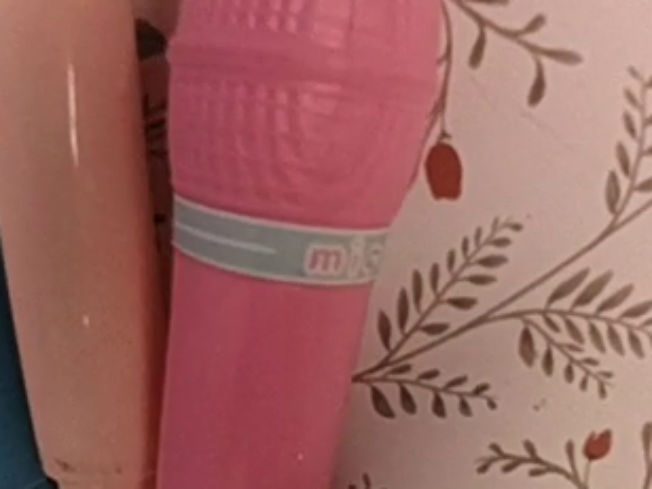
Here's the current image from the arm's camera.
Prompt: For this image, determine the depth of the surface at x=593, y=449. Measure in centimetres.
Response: 13.1 cm

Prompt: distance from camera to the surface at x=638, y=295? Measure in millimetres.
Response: 125 mm

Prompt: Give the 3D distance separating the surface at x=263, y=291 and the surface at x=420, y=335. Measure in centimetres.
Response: 4.2 cm

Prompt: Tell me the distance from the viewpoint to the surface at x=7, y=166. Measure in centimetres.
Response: 13.2 cm

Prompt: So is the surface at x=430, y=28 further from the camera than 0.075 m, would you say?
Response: Yes

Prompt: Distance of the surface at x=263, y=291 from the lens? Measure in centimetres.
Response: 11.1 cm

